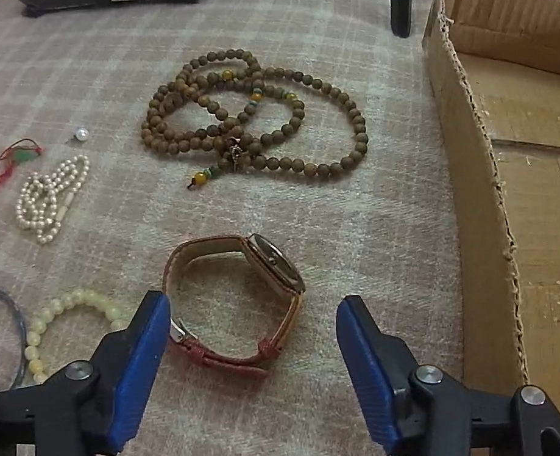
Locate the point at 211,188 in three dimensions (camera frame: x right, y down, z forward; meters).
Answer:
(-0.035, -0.020, 0.188)

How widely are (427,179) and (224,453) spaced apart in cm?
16.1

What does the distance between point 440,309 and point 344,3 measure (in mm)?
236

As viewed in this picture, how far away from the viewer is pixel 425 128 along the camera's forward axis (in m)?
0.197

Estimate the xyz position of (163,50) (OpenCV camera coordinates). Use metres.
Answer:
(-0.084, -0.129, 0.241)

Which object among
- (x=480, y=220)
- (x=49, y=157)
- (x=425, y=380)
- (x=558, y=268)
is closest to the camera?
(x=425, y=380)

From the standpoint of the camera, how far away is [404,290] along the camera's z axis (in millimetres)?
160

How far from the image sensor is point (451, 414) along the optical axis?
6.7 cm

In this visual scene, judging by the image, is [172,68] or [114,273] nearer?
[114,273]

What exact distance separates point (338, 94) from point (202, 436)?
0.191 metres

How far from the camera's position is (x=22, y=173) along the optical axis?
202mm

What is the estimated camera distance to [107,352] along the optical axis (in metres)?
0.083

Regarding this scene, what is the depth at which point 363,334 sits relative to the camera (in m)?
0.096

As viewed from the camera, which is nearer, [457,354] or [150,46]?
[457,354]

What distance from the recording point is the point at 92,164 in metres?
0.200

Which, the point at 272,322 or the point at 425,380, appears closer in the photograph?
the point at 425,380

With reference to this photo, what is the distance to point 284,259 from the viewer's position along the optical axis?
15.3 cm

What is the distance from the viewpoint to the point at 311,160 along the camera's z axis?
0.632ft

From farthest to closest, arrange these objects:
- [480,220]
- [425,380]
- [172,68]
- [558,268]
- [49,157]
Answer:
[172,68] → [49,157] → [558,268] → [480,220] → [425,380]

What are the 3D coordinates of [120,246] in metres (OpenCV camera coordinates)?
(-0.079, 0.010, 0.176)

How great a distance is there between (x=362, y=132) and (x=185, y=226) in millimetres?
106

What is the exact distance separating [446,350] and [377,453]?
0.053m

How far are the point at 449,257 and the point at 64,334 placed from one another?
0.189 meters
